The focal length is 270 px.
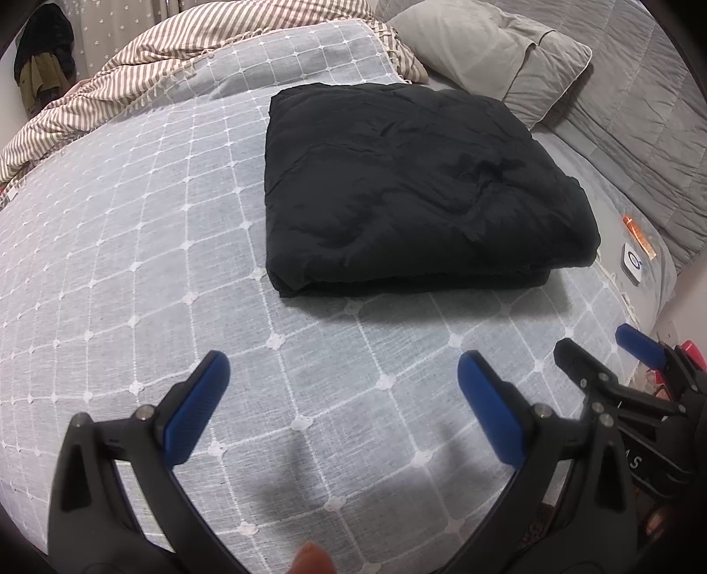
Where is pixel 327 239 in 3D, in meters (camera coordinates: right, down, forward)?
(-0.012, -0.032, 0.206)

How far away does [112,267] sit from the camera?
245 millimetres

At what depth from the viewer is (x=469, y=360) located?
104mm

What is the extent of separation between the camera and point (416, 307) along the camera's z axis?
256 millimetres

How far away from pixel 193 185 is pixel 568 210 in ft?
1.486

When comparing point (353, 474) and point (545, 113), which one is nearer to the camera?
point (353, 474)

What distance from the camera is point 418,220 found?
0.624 ft

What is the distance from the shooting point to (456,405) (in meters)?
0.210

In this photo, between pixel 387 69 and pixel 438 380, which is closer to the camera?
pixel 438 380

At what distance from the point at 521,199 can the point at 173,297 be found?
0.341 meters

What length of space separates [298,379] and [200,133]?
0.496 metres

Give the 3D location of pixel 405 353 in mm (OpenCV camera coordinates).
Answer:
(55, 64, 232)

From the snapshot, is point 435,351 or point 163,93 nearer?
point 435,351

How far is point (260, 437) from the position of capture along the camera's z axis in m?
0.180

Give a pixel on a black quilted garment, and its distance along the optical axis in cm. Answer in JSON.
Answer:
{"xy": [411, 186], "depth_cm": 20.0}

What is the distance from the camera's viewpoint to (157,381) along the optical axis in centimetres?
19.0

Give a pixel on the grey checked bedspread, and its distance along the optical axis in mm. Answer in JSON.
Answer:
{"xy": [132, 265], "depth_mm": 251}

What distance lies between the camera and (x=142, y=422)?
59mm

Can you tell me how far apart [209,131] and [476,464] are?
64.3 centimetres
